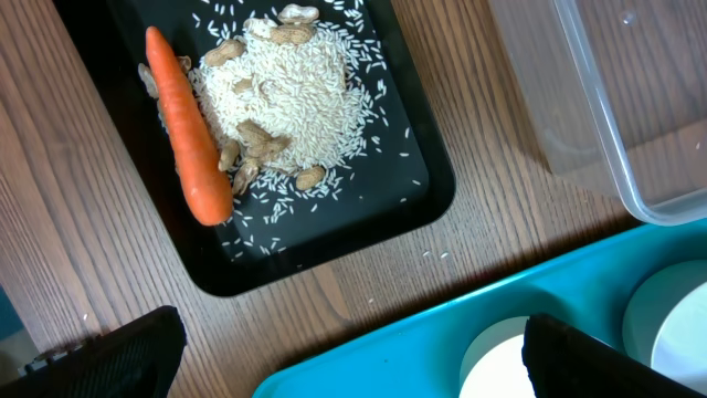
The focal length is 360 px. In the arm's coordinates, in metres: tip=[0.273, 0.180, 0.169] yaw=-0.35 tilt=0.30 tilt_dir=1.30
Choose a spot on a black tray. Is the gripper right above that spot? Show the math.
Black tray: pixel (359, 220)
Where the gripper would land: (359, 210)
Offset right in the image ≈ 0.001 m
Offset up in the image ≈ -0.008 m
Image right, in the arm's axes = (cos(yaw), sin(yaw)) = (cos(-0.35), sin(-0.35)) = (0.939, -0.343)
Image up, in the arm's axes = (-sin(yaw), cos(yaw)) = (0.343, 0.939)
Move = offset right × image right + offset up × image up = 0.001 × (0.939, -0.343) + (-0.008) × (0.343, 0.939) = (-0.002, -0.008) m
New position = tip + move = (0.273, 0.180) + (-0.002, -0.008) = (0.271, 0.172) m
Distance to move = √((-0.002)² + (-0.008)²) = 0.008 m
Lined up (within 0.02 m)? 0.008 < 0.02, so yes
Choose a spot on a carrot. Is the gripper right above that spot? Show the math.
Carrot: pixel (204, 181)
Where the gripper would land: (359, 210)
Offset right in the image ≈ -0.103 m
Offset up in the image ≈ 0.022 m
Image right, in the arm's axes = (cos(yaw), sin(yaw)) = (cos(-0.35), sin(-0.35)) = (0.939, -0.343)
Image up, in the arm's axes = (-sin(yaw), cos(yaw)) = (0.343, 0.939)
Move = offset right × image right + offset up × image up = -0.103 × (0.939, -0.343) + 0.022 × (0.343, 0.939) = (-0.089, 0.056) m
New position = tip + move = (0.273, 0.180) + (-0.089, 0.056) = (0.184, 0.236) m
Distance to move = √((-0.089)² + 0.056²) = 0.105 m
Lined up (within 0.02 m)? 0.105 ≥ 0.02, so no
